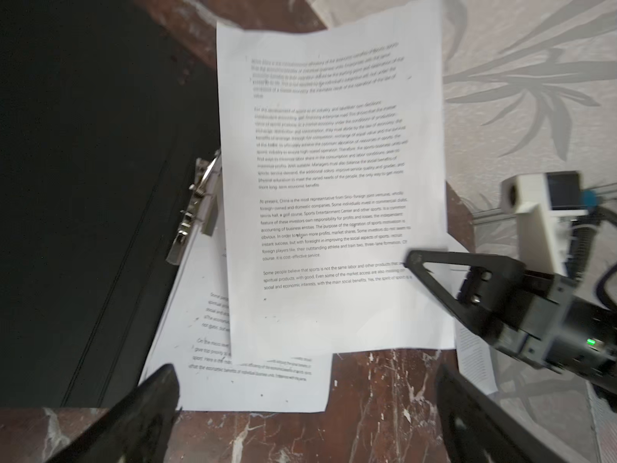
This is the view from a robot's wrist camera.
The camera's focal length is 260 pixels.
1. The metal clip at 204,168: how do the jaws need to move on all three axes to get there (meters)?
Left by 0.096 meters, up by 0.024 meters, forward by 0.195 meters.
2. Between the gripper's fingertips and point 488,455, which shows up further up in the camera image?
The gripper's fingertips.
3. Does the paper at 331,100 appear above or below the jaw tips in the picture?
Above.
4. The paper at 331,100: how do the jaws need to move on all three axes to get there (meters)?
Right by 0.028 meters, up by 0.080 meters, forward by 0.213 meters.
